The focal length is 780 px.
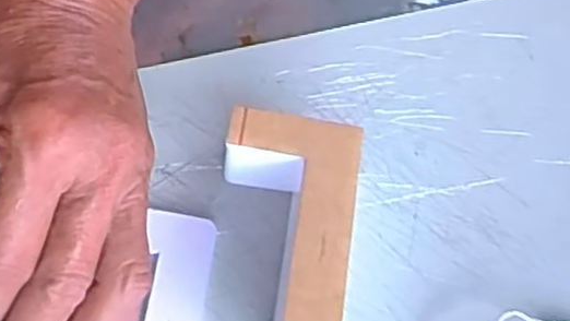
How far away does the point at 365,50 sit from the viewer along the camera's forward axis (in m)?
0.337

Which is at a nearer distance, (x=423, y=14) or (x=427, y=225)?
(x=427, y=225)

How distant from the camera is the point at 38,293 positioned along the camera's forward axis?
25.4 centimetres

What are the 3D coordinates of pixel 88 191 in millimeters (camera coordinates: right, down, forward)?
(-65, 11, 252)

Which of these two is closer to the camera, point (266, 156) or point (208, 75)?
point (266, 156)

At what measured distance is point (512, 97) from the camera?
33.8 cm

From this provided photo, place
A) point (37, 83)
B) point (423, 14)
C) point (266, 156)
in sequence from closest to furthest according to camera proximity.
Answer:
point (37, 83) → point (266, 156) → point (423, 14)

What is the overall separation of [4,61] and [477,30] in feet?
0.669

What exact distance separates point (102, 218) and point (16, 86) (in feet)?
0.172

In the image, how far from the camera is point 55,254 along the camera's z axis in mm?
252

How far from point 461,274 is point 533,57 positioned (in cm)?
10.2

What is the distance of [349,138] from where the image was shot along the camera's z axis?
27.7 centimetres

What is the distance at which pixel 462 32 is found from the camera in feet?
1.135

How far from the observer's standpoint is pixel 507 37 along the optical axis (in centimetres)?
34.7

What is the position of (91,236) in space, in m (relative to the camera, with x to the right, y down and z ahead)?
(-0.064, 0.025, 0.255)

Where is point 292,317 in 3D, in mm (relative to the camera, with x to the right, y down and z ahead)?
(2, 50, 259)

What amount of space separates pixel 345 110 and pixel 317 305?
0.322ft

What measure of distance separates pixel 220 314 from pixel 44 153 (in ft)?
0.321

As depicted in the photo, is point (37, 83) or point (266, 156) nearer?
point (37, 83)

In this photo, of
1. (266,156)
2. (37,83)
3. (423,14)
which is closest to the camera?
(37,83)

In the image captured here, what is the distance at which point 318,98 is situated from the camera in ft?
1.084

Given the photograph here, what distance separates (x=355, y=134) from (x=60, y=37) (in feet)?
0.355

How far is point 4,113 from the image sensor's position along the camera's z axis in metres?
0.240
